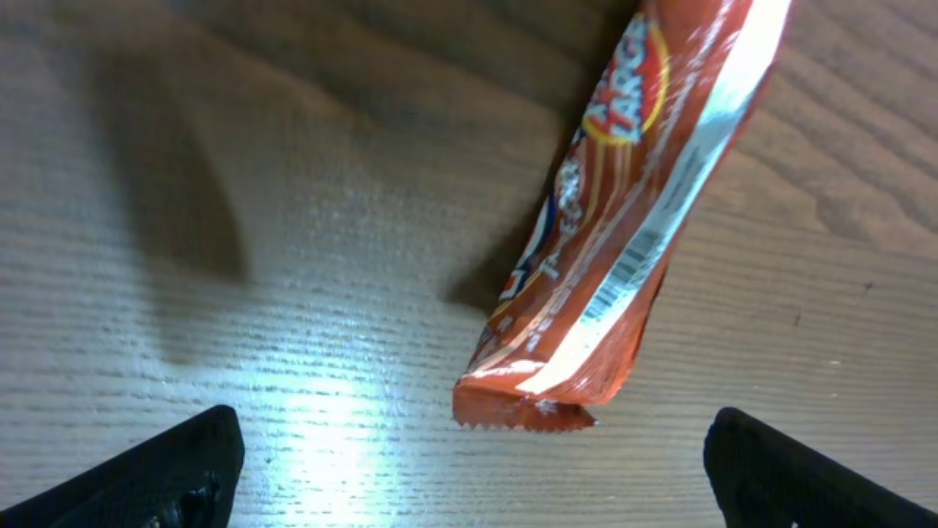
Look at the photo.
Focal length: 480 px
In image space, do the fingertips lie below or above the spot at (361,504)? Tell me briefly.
In the camera image, the fingertips are above the spot at (361,504).
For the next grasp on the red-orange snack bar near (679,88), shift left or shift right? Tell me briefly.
right
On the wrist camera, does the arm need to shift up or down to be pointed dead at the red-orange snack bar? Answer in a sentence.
Shift up, then it points at the red-orange snack bar.
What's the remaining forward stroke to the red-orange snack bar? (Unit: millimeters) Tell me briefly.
49 mm.
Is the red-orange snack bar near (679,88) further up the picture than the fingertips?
Yes.
